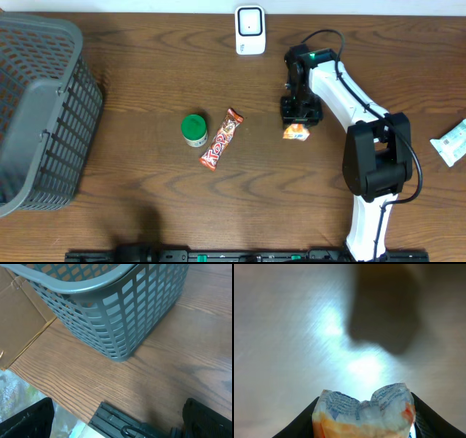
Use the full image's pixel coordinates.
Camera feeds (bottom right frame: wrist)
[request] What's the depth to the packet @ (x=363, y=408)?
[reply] Approximately 7.4 cm
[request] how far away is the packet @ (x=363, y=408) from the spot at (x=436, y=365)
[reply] Approximately 8.7 cm
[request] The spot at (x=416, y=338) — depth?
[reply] Approximately 11.5 cm
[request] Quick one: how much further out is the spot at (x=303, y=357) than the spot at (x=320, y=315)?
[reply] Approximately 2.7 cm
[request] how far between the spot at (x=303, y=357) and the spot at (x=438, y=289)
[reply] Approximately 11.4 cm
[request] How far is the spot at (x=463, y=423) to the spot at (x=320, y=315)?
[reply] Approximately 19.9 cm
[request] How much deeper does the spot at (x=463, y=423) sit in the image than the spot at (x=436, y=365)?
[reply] Approximately 4.6 cm
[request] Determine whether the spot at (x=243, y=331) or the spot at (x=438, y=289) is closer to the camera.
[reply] The spot at (x=438, y=289)
